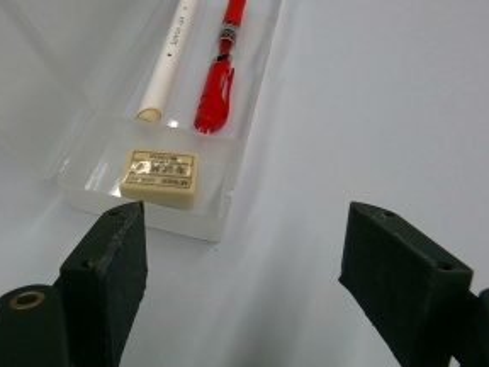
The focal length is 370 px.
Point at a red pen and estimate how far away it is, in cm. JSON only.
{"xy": [213, 112], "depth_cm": 18.8}
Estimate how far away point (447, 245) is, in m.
0.17
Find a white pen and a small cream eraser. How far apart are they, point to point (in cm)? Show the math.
White pen: at (157, 92), depth ≈ 19.1 cm
Small cream eraser: at (160, 172), depth ≈ 16.0 cm
Difference in the image plane ≈ 4.5 cm
Depth difference = 19.1 - 16.0 = 3.1 cm
Straight-line distance = sqrt(difference in the image plane^2 + depth difference^2) = sqrt(4.5^2 + 3.1^2) = 5.5 cm
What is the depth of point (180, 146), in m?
0.19
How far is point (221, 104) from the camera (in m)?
0.19
